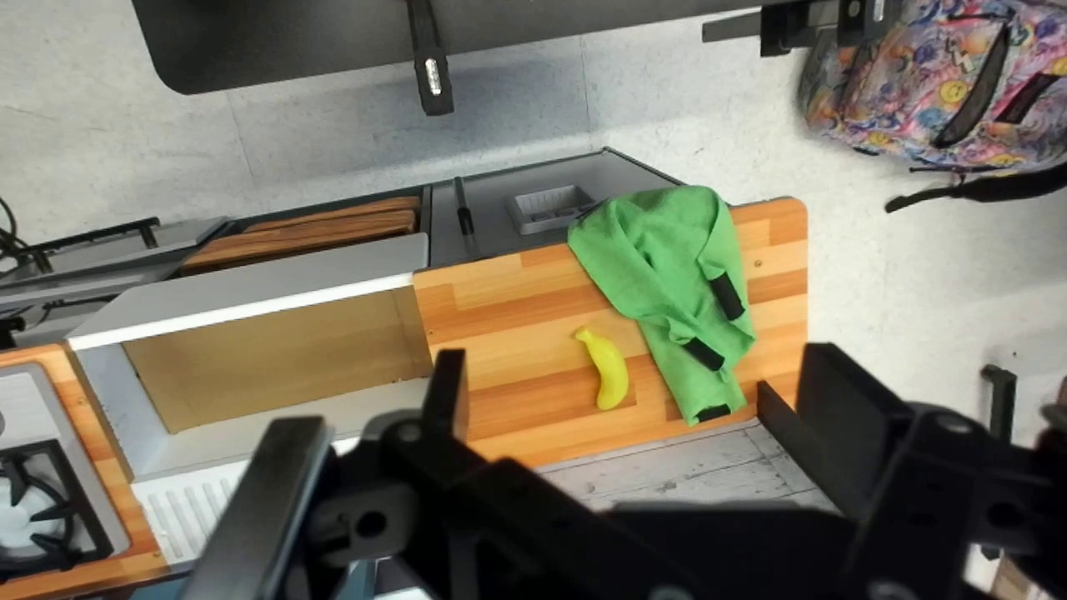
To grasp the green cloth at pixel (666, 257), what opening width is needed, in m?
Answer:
0.119 meters
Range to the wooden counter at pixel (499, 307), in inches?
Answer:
23.5 inches
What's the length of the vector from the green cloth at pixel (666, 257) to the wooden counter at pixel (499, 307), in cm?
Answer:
16.6 centimeters
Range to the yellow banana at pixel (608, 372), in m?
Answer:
0.610 meters
